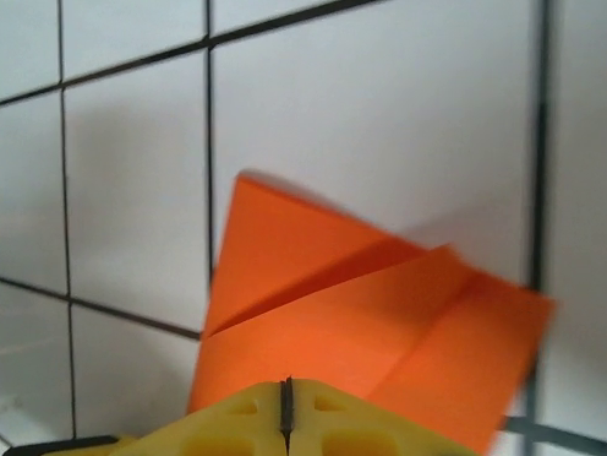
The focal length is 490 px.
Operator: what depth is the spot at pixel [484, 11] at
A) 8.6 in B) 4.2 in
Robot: B) 4.2 in
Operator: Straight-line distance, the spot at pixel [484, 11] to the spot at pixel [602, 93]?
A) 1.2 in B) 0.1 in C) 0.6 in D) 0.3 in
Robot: A) 1.2 in
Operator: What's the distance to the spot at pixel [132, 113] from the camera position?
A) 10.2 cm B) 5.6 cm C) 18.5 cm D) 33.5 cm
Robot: C) 18.5 cm
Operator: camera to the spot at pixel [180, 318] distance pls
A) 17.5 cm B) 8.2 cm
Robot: A) 17.5 cm
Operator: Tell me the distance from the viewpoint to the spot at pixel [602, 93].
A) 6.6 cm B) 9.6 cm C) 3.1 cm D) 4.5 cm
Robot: B) 9.6 cm
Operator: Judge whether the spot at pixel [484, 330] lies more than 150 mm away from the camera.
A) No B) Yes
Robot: A) No
